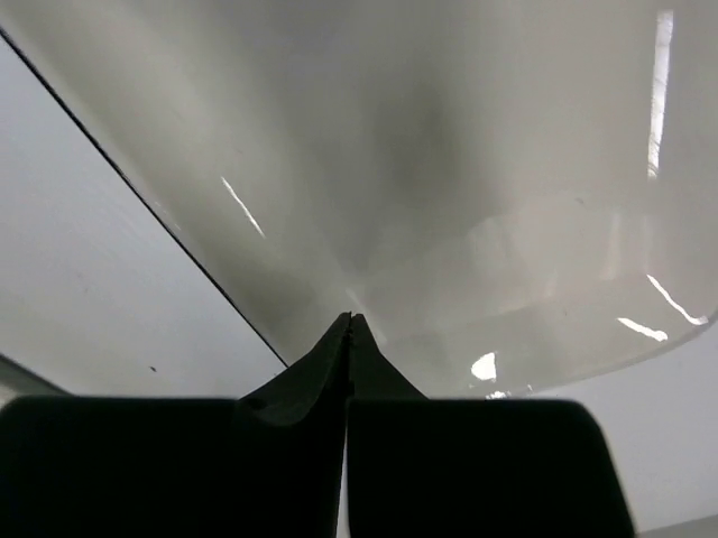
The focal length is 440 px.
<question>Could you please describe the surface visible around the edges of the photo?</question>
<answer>It is a plain white or pale grey surface with a few small dark specks.</answer>
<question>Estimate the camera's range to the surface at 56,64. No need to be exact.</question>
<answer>11 cm</answer>
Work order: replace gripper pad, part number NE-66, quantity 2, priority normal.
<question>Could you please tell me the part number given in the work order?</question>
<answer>NE-66</answer>
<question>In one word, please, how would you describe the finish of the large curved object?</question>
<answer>glossy</answer>
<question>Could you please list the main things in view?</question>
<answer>black gripper fingers, glossy pale curved object, white surface</answer>
